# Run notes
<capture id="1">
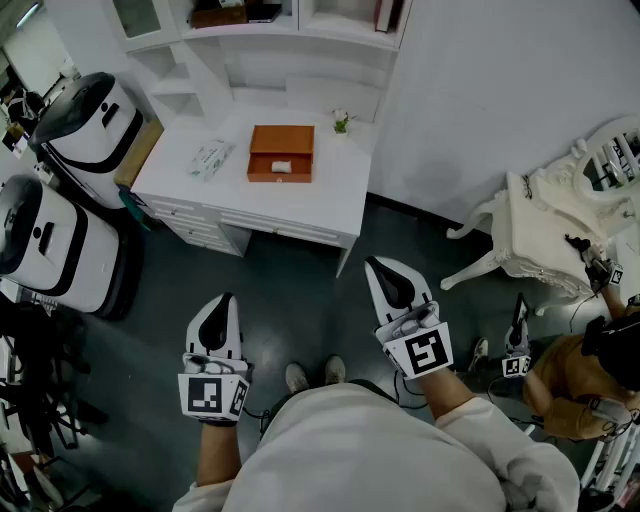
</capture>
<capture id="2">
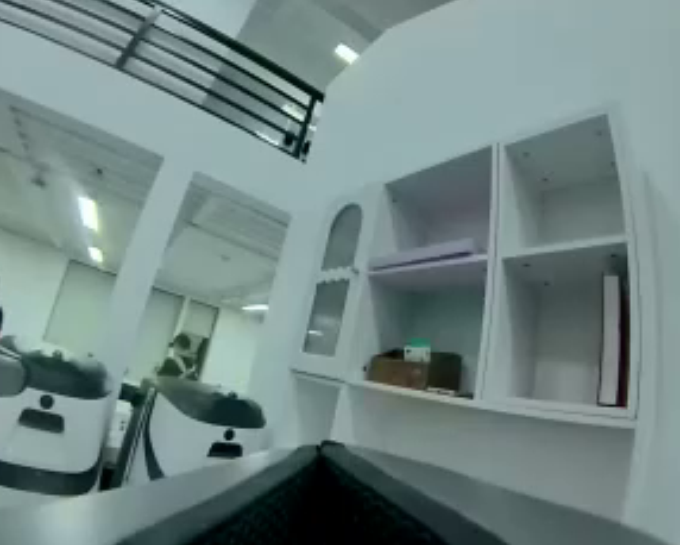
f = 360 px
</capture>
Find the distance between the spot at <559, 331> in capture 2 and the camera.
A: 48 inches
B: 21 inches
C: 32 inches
C
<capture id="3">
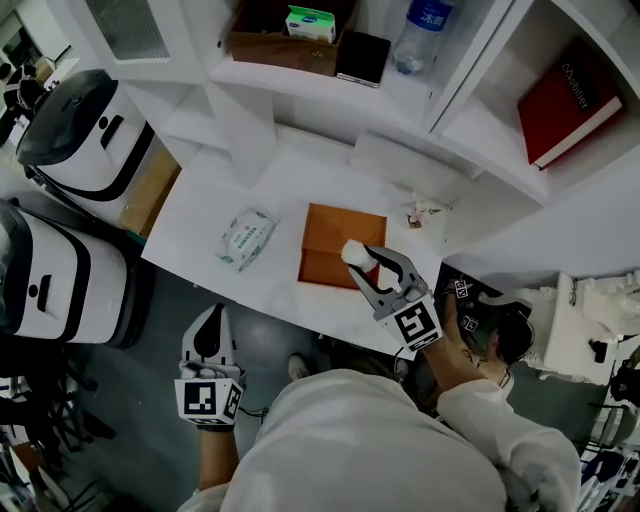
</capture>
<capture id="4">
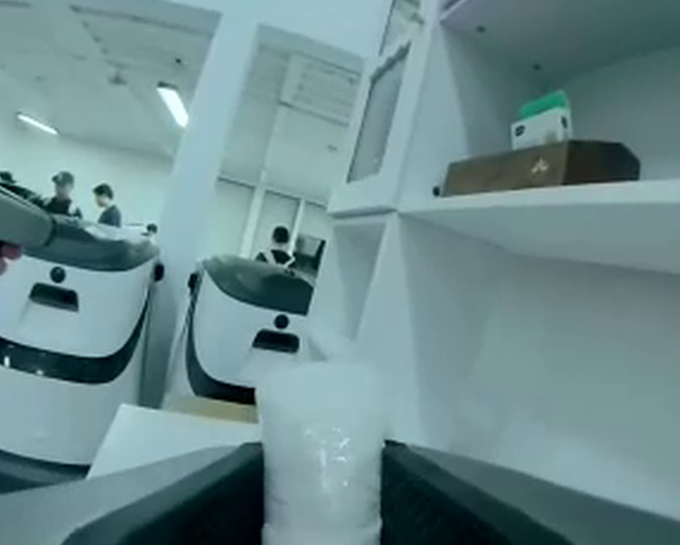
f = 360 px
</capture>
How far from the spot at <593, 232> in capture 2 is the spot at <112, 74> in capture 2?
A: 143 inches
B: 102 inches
B
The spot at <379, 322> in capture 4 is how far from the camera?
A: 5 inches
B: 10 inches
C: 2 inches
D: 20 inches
D
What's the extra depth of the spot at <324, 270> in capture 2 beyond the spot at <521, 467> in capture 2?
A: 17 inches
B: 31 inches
A
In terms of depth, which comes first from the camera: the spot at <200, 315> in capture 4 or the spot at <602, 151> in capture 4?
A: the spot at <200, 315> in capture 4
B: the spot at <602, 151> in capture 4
B
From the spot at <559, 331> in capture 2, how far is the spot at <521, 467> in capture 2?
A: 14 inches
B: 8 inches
A
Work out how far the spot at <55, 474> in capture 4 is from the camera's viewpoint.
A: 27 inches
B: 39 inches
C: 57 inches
B
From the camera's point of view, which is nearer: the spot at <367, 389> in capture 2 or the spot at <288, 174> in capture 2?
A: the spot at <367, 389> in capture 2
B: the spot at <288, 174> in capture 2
A
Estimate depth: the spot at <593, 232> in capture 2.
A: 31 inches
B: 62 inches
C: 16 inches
A
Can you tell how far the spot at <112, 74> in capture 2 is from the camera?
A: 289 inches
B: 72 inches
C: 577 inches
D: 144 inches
B
